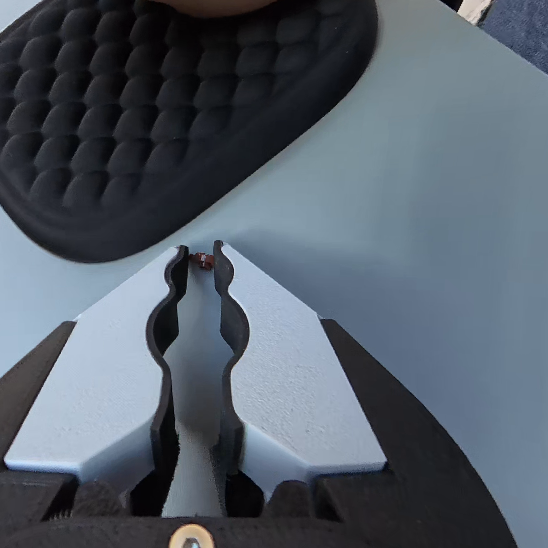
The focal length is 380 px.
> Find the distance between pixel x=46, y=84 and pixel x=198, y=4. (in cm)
7.1 cm
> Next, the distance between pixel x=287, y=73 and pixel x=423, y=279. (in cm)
9.6 cm
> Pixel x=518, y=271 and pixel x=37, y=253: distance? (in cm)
19.1 cm
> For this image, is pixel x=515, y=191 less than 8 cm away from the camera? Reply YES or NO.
NO
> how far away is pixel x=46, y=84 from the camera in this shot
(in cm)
15.1 cm
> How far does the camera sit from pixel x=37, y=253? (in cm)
15.0 cm
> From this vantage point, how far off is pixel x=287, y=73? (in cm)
15.6 cm
